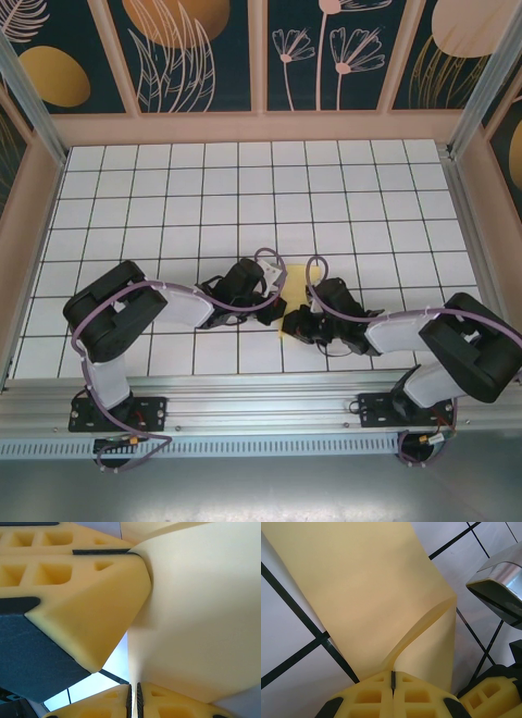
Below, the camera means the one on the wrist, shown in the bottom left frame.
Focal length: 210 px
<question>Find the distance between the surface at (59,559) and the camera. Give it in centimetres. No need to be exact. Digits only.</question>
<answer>6</answer>
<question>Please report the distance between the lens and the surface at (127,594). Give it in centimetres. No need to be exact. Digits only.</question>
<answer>7</answer>
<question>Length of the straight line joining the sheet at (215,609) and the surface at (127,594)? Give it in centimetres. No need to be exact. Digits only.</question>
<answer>3</answer>
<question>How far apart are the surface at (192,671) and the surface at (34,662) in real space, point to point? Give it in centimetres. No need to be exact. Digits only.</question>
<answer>5</answer>
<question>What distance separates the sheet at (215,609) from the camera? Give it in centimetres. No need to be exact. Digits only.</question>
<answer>6</answer>
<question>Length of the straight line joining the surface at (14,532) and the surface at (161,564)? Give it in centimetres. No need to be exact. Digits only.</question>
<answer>5</answer>
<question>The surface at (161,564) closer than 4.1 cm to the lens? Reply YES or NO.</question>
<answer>NO</answer>
